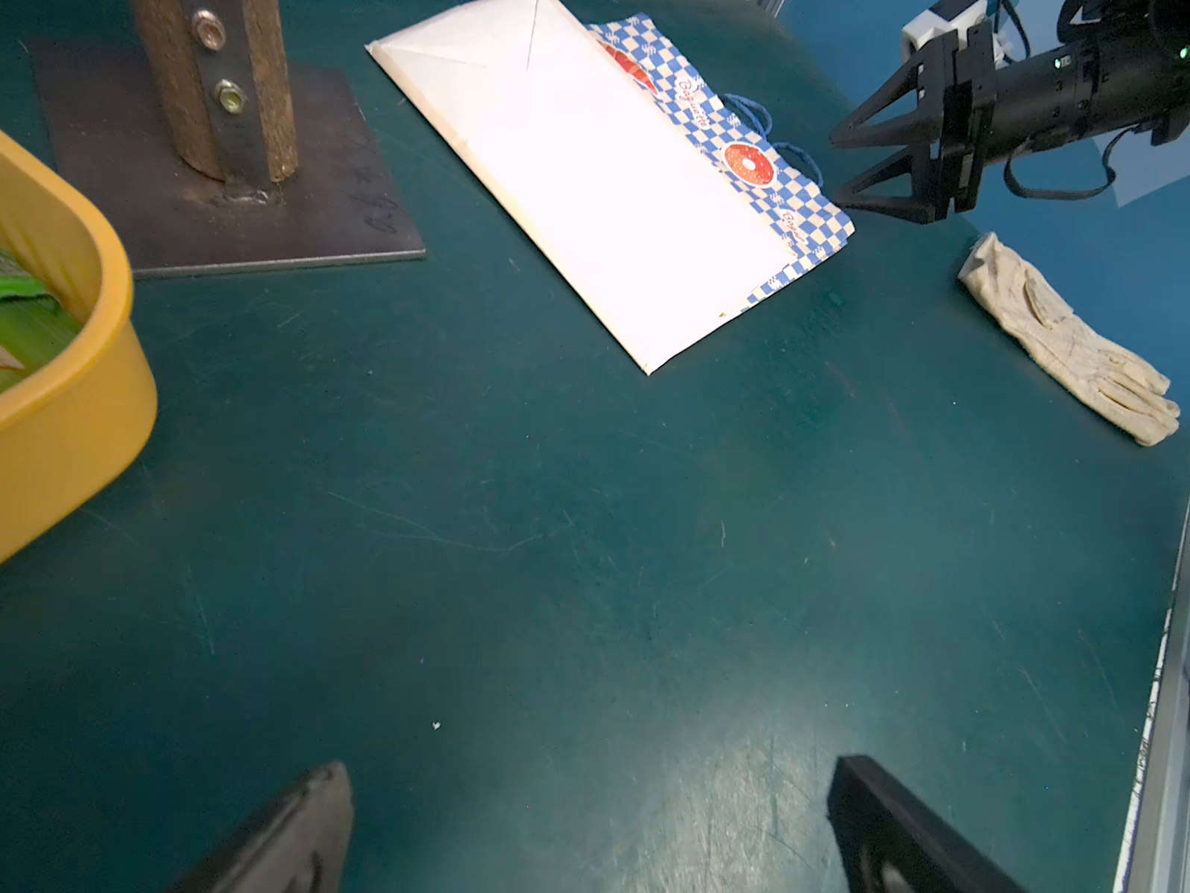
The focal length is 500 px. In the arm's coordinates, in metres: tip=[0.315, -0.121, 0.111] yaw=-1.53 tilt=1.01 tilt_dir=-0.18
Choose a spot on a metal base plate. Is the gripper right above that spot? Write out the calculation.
Metal base plate: at (331, 218)
Spot straight below the gripper: (500, 763)
Offset right in the picture ~ -0.103 m
Offset up in the picture ~ 0.218 m
Picture right, in the arm's axes = (cos(yaw), sin(yaw)) = (cos(-1.53), sin(-1.53)) = (0.041, -0.999)
Picture up, in the arm's axes = (-sin(yaw), cos(yaw)) = (0.999, 0.041)
Move = offset right * picture right + offset up * picture up = -0.103 * (0.041, -0.999) + 0.218 * (0.999, 0.041) = (0.214, 0.112) m
Target = tip + move = (0.315, -0.121) + (0.214, 0.112) = (0.529, -0.009) m
Distance to move = sqrt(0.214**2 + 0.112**2) = 0.242 m
Lined up (within 0.02 m)? 0.242 >= 0.02, so no
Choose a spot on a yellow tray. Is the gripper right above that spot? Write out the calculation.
Yellow tray: at (44, 438)
Spot straight below the gripper: (500, 763)
Offset right in the picture ~ -0.131 m
Offset up in the picture ~ 0.067 m
Picture right, in the arm's axes = (cos(yaw), sin(yaw)) = (cos(-1.53), sin(-1.53)) = (0.041, -0.999)
Picture up, in the arm's axes = (-sin(yaw), cos(yaw)) = (0.999, 0.041)
Move = offset right * picture right + offset up * picture up = -0.131 * (0.041, -0.999) + 0.067 * (0.999, 0.041) = (0.062, 0.134) m
Target = tip + move = (0.315, -0.121) + (0.062, 0.134) = (0.377, 0.013) m
Distance to move = sqrt(0.062**2 + 0.134**2) = 0.148 m
Lined up (within 0.02 m)? 0.148 >= 0.02, so no
